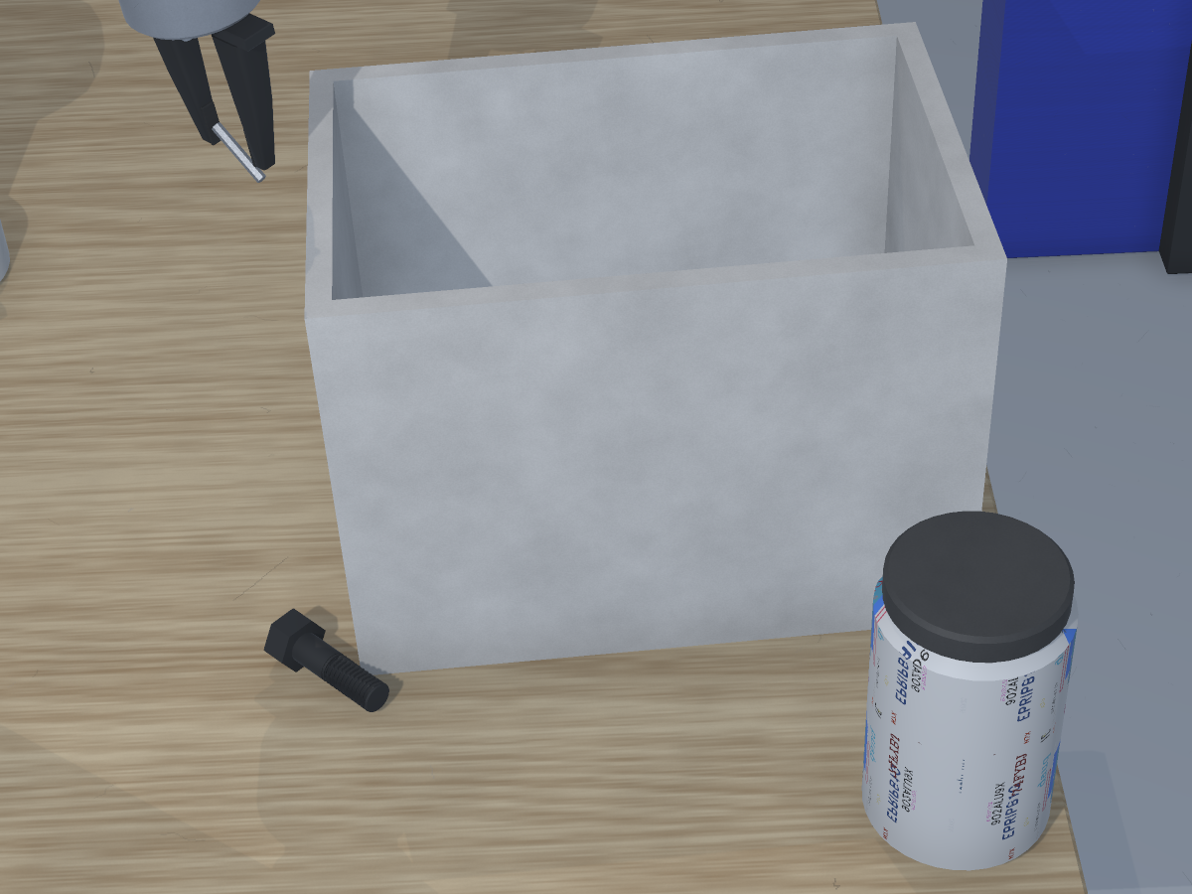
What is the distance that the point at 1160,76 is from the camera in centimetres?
250.4

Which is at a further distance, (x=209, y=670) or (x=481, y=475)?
(x=209, y=670)

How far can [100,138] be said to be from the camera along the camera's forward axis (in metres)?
1.447

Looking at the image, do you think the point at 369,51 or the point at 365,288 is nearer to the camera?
the point at 365,288

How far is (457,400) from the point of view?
3.168 ft

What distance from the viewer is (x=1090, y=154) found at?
8.436 feet

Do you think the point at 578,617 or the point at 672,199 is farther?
the point at 672,199

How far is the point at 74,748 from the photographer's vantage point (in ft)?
3.431

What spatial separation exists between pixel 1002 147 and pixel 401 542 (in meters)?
1.690

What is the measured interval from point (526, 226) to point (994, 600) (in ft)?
1.188

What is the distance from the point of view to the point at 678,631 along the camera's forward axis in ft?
3.518

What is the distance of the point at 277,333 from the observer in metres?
1.282

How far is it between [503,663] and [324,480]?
0.171 m

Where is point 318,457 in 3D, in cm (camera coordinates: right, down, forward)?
(-15.1, 0.6, 119.7)

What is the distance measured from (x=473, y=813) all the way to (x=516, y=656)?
9.5cm

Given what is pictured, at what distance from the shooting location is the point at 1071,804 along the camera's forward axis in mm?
2035

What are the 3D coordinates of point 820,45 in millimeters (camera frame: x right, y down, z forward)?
(111, -197, 1082)
